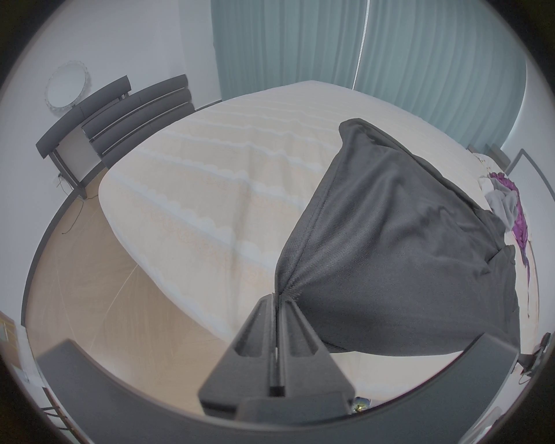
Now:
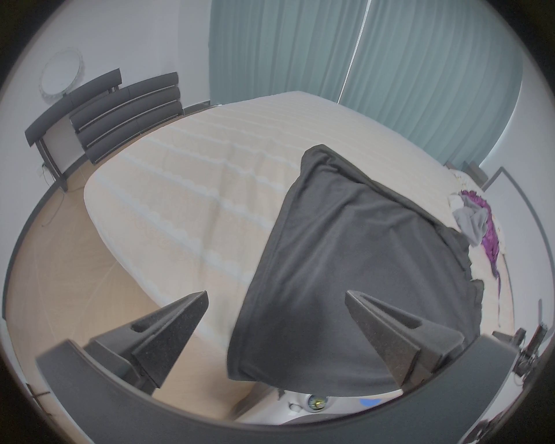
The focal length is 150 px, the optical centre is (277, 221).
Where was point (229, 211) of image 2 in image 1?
[263, 194]
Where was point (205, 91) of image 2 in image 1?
[216, 91]
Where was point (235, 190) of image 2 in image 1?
[266, 171]
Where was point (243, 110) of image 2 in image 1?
[260, 99]
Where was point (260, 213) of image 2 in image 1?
[299, 195]
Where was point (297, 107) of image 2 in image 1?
[315, 94]
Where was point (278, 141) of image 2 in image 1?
[304, 123]
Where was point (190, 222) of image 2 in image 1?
[217, 209]
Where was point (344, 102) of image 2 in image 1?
[359, 88]
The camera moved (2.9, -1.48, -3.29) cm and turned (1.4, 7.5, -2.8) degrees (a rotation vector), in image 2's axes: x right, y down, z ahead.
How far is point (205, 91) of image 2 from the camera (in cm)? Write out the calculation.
Match in image 1: (216, 91)
Lens distortion: too large to triangulate
Depth by eye ≈ 147.9 cm
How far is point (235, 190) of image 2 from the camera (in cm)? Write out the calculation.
Match in image 1: (266, 171)
Lens distortion: small
Corrected for the turn = (266, 171) rotated by (-1.4, -7.5, 2.8) degrees = (249, 173)
Parallax in y = 173 - 190 = -17 px
Pixels from centre = 173 - 221 = -48 px
Depth = (focal length · move down - pixels from centre · move ahead) / parallax = (150 · (-1.48) - (-48) · (-3.29)) / (-17) = (-222 - 157.92) / (-17) = -379.92 / (-17) = 22.3 cm
